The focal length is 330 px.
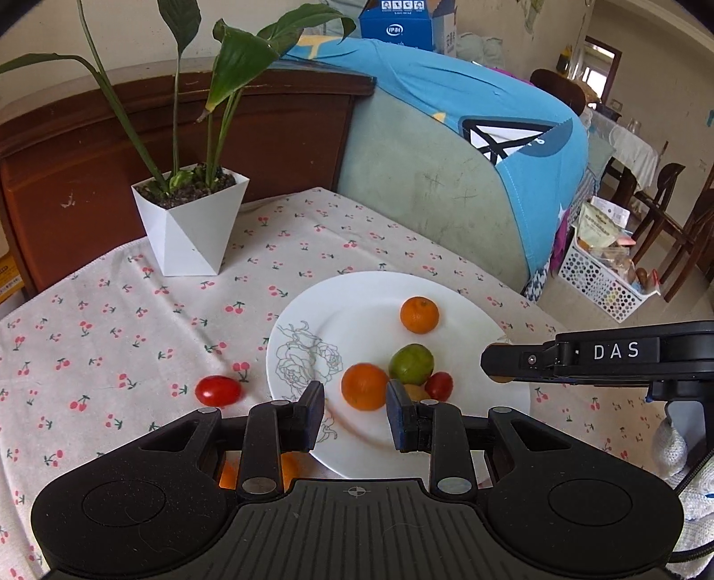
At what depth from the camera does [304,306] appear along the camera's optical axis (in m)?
0.263

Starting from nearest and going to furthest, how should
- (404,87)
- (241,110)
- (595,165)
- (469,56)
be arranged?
(241,110) → (404,87) → (469,56) → (595,165)

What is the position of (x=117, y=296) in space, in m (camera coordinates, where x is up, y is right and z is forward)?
(0.011, -0.219, 0.245)

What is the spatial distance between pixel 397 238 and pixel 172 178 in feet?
0.850

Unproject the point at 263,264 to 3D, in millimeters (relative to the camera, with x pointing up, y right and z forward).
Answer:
(43, -93, 316)

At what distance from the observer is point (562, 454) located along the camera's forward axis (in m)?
0.064

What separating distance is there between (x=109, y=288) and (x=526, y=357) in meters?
0.339

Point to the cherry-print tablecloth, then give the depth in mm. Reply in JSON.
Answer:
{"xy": [134, 312], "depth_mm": 237}

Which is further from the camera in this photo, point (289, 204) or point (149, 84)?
point (289, 204)

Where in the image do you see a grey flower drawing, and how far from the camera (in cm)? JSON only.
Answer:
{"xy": [303, 360], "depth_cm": 22.8}

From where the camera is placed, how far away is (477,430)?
9.0cm

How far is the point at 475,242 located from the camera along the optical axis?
1.344 ft

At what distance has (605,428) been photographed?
0.786 ft

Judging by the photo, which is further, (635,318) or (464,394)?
(635,318)

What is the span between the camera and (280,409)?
4.04 inches

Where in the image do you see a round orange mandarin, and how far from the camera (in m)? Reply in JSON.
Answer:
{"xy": [364, 386], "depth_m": 0.207}

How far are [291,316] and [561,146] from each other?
0.335 meters

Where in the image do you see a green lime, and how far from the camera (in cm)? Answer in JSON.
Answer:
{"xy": [410, 363], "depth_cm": 22.0}

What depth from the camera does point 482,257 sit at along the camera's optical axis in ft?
1.351

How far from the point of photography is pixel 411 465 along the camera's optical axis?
0.609ft

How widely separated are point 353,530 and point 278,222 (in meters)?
0.369

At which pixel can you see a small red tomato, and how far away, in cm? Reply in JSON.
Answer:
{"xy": [439, 386], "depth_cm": 22.1}
